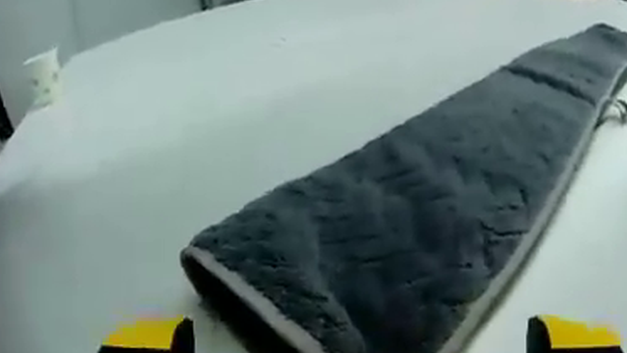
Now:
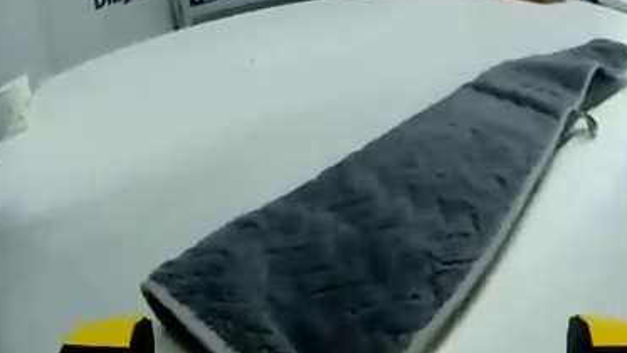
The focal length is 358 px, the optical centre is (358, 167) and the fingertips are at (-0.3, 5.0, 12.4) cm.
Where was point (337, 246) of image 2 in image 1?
[386, 215]
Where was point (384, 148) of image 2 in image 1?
[427, 123]
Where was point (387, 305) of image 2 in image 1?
[441, 273]
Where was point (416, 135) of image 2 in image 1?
[458, 111]
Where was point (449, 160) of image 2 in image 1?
[493, 136]
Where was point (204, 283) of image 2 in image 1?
[253, 248]
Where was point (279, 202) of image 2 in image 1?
[324, 171]
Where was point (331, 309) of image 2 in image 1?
[384, 279]
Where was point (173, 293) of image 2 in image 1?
[220, 258]
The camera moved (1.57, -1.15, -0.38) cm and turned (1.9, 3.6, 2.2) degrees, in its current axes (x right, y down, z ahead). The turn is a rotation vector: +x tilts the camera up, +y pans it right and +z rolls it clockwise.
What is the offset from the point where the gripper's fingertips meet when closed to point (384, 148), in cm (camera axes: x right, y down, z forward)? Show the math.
Same point in image 1: (427, 123)
Lens distortion: too large to triangulate
Estimated depth ~ 25.4 cm
Right of the camera = (x - centre x) * depth / focal length = (384 - 358) * 25.4 / 358 = 1.8 cm
Down from the camera = (y - centre y) * depth / focal length = (148 - 167) * 25.4 / 358 = -1.3 cm
Offset = (right, down, depth) - fingertips = (1.8, -1.3, 25.4) - (-0.3, 5.0, 12.4) = (2.1, -6.3, 13.0) cm
Between the fingers? no
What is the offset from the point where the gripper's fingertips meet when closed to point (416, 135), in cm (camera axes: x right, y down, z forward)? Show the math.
Same point in image 1: (458, 111)
Lens distortion: too large to triangulate
Estimated depth ~ 27.0 cm
Right of the camera = (x - centre x) * depth / focal length = (416 - 358) * 27.0 / 358 = 4.4 cm
Down from the camera = (y - centre y) * depth / focal length = (135 - 167) * 27.0 / 358 = -2.4 cm
Offset = (right, down, depth) - fingertips = (4.4, -2.4, 27.0) - (-0.3, 5.0, 12.4) = (4.7, -7.4, 14.6) cm
Between the fingers? no
